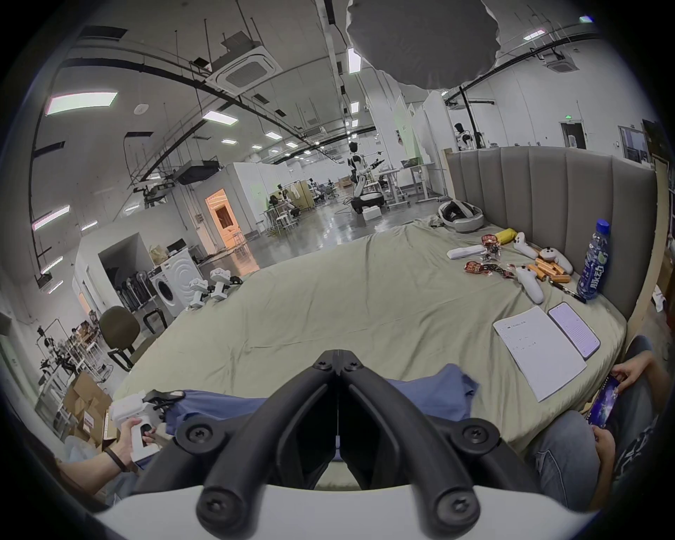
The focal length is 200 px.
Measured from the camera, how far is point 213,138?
5.63 meters

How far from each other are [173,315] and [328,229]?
3.33 meters

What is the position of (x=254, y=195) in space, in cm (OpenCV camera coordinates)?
(-319.8, -286.8, 689.5)

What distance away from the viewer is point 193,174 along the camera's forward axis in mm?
5361

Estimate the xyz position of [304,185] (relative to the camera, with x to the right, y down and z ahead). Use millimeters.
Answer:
(-1204, -3065, 6760)

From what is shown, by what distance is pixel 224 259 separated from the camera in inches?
211.34

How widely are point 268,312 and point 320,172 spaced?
713.3 cm

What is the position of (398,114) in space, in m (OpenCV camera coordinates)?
(1.311, -3.354, 3.327)

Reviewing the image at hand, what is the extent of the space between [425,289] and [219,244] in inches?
324.83

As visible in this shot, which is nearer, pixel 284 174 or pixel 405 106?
pixel 405 106

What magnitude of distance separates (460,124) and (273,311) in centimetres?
572.1

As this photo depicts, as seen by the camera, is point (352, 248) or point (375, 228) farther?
point (375, 228)

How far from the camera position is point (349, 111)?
19.146 ft

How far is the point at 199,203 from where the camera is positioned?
6633 millimetres

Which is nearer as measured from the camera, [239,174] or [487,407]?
[487,407]

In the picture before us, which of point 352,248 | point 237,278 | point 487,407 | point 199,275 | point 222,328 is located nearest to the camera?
point 487,407

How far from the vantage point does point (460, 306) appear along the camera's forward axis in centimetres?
44.4

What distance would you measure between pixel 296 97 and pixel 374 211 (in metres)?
6.28

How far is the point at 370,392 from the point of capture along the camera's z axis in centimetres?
7.0

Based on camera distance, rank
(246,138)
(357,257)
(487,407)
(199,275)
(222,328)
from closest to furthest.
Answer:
(487,407) → (222,328) → (357,257) → (199,275) → (246,138)

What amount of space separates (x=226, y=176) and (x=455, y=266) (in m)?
8.08

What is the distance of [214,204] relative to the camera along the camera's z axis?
6.72 m

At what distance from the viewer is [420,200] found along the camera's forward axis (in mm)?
3720
